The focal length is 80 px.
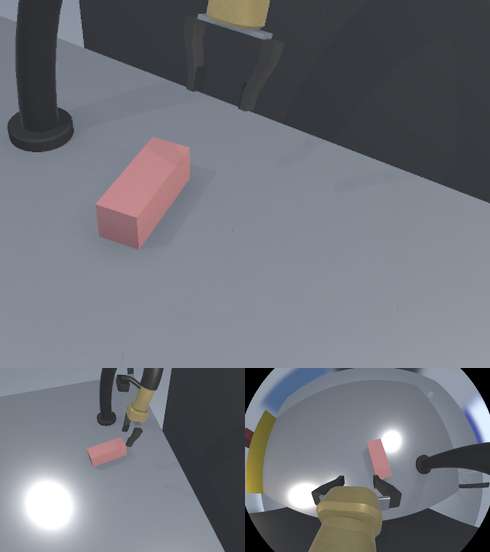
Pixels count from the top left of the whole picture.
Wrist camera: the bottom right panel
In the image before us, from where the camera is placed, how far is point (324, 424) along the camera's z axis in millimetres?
395

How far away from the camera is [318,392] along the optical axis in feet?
1.657

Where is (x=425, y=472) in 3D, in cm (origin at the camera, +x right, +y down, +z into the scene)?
(26.2, 5.5, 29.5)

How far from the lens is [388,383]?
47.7 centimetres

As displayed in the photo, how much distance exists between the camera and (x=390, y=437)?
1.171 ft

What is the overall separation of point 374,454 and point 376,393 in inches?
18.74

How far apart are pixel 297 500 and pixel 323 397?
790mm

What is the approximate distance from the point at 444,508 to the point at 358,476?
162.0 centimetres

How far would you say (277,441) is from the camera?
418 millimetres

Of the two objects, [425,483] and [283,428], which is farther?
[283,428]

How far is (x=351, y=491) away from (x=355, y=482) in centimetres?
26.5

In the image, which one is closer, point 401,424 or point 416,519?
point 401,424

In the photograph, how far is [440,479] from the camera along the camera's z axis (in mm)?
299

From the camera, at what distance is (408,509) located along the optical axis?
282 millimetres

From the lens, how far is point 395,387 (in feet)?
1.517

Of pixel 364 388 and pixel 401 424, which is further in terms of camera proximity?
pixel 364 388

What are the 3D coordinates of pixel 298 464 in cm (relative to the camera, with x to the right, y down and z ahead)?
(-40.2, 2.6, 35.2)
